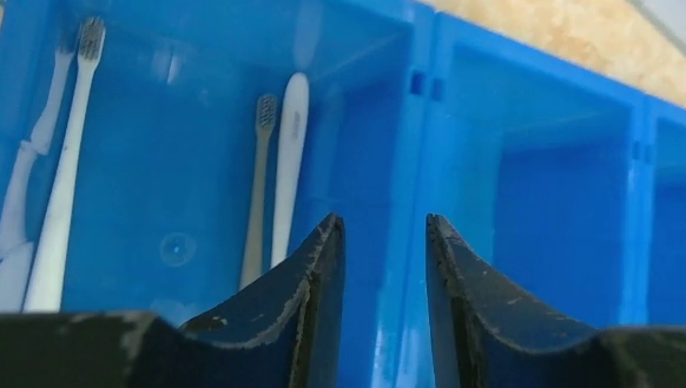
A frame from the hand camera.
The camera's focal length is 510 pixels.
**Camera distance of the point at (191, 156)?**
11.2 in

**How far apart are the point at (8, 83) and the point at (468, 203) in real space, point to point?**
11.0 in

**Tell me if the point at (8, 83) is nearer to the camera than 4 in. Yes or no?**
no

